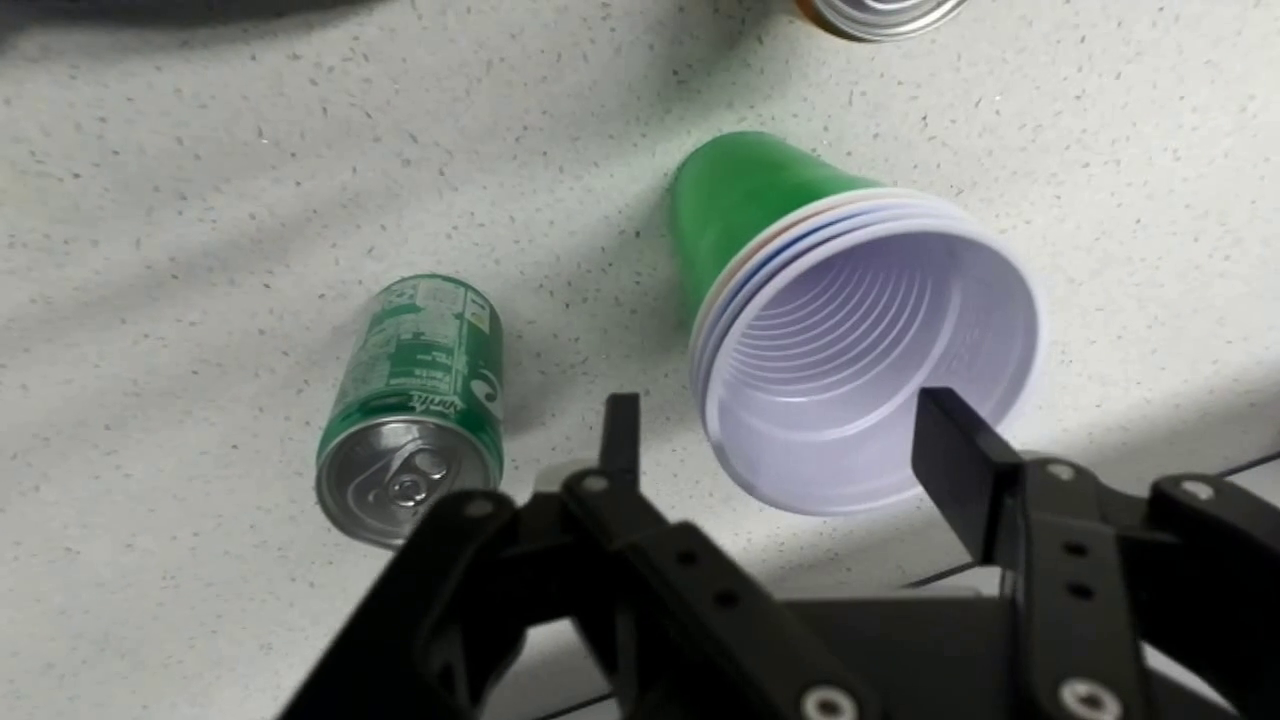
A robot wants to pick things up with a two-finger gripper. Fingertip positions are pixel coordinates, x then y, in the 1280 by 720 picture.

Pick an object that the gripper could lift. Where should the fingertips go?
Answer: [[341, 321], [466, 479]]

